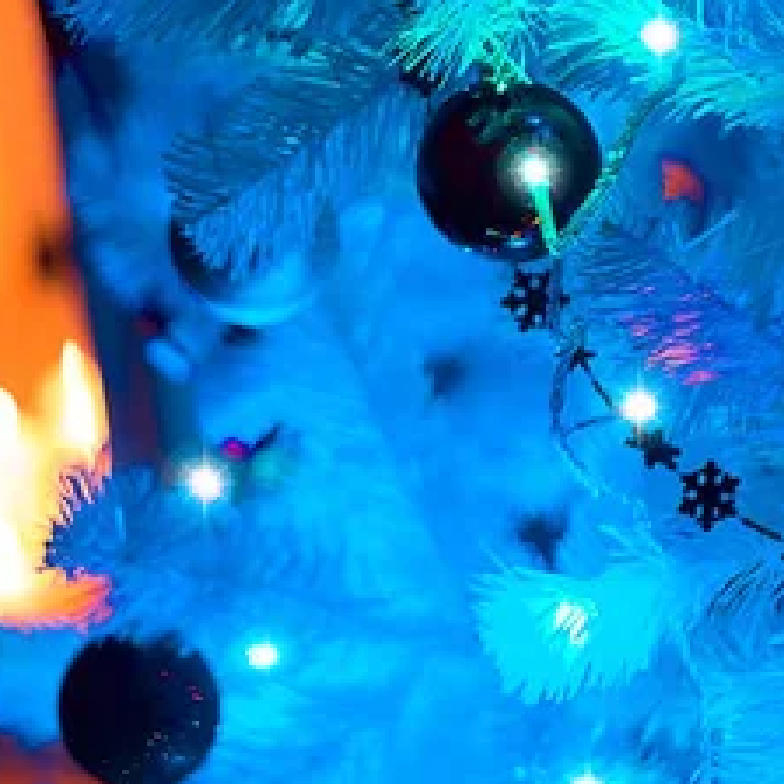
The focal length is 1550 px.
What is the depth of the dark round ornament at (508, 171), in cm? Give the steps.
Opposite edges: (415, 170), (603, 170)
Physical size: about 8.4 cm
Size in the image = 603 - 415 = 188 px
Depth = focal length * physical size / size in the image = 1550 * 8.4 / 188 = 69.3 cm
